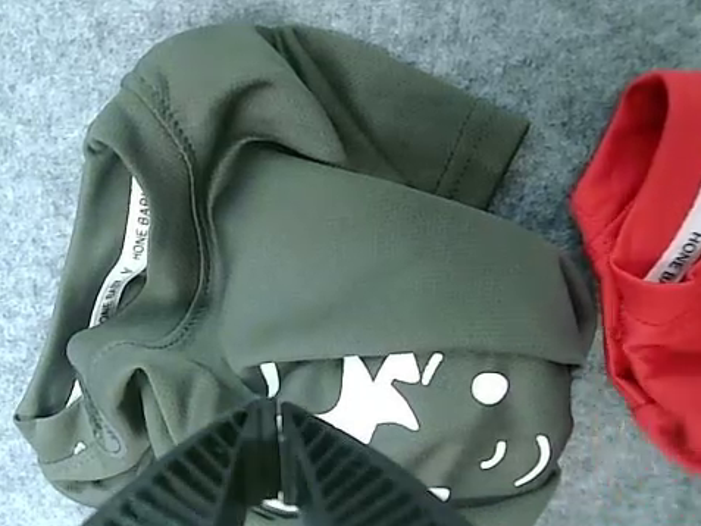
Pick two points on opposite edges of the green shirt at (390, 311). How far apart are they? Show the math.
Physical size ≈ 15.8 cm
Opposite edges: (72, 236), (585, 357)
Size in the image = √((585 − 72)² + (357 − 236)²) = 527 px
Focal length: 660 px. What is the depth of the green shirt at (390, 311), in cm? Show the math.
Distance = focal length × physical size / size in the image = 660 × 15.8 / 527 = 19.8 cm
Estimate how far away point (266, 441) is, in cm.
12.0
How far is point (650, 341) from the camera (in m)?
0.202
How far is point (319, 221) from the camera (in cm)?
19.9
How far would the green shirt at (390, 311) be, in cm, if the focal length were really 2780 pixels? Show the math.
Distance = focal length × physical size / size in the image = 2780 × 15.8 / 527 = 83.3 cm
